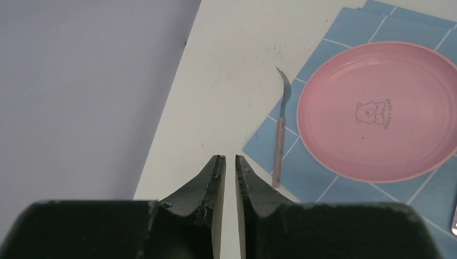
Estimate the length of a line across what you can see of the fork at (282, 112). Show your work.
Physical size ≈ 20.7 cm
Opposite edges: (279, 186), (284, 73)
Apparent size = √((284 − 279)² + (186 − 73)²) = 113 px
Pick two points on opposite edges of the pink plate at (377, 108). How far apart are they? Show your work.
Physical size ≈ 20.3 cm
Opposite edges: (376, 43), (376, 182)
Apparent size = 182 − 43 = 139 px
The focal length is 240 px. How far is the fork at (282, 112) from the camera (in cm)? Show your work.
Distance from the camera = focal length × physical size ÷ apparent size = 240 × 20.7 ÷ 113 = 44.0 cm
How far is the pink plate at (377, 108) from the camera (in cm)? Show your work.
Distance from the camera = focal length × physical size ÷ apparent size = 240 × 20.3 ÷ 139 = 35.1 cm
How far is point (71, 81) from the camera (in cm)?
47.7
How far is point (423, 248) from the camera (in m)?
0.03
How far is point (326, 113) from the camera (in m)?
0.37
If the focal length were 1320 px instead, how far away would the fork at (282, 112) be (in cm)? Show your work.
Distance from the camera = focal length × physical size ÷ apparent size = 1320 × 20.7 ÷ 113 = 241.8 cm
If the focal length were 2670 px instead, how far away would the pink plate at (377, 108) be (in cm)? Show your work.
Distance from the camera = focal length × physical size ÷ apparent size = 2670 × 20.3 ÷ 139 = 389.9 cm
